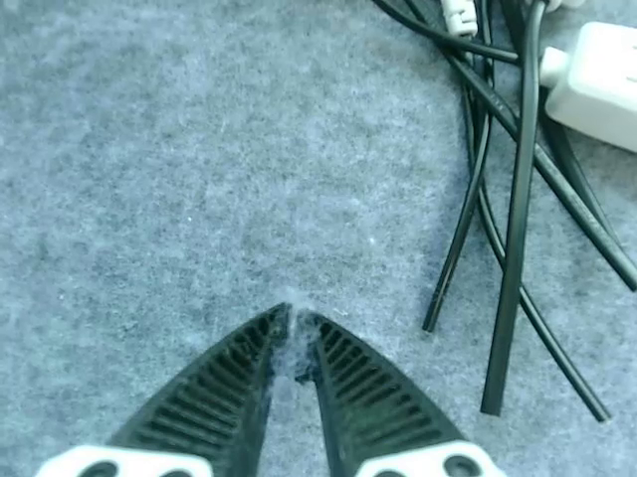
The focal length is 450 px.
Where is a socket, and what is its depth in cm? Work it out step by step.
Pixel: (597, 83)
Opposite edges: (588, 23), (588, 135)
Apparent size = 135 - 23 = 112 px
Real size ≈ 3.4 cm
Distance = focal length * real size / apparent size = 450 * 3.4 / 112 = 13.7 cm
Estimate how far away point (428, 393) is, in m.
0.14
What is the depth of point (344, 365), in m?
0.10
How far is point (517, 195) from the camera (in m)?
0.13
